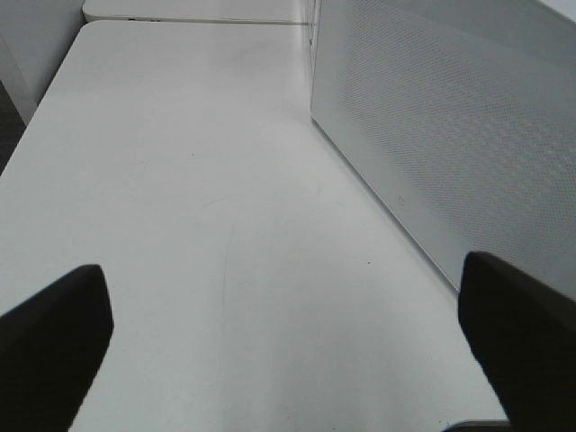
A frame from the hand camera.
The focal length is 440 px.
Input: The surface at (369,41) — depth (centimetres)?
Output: 38.8 centimetres.
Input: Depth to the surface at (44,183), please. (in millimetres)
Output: 473 millimetres.
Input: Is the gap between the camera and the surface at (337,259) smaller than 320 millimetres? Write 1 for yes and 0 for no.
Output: 0
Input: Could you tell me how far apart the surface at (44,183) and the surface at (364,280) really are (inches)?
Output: 13.6 inches.
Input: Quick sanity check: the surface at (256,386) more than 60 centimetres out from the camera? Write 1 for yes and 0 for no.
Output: 0
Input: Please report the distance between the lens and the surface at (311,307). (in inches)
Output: 15.3 inches.
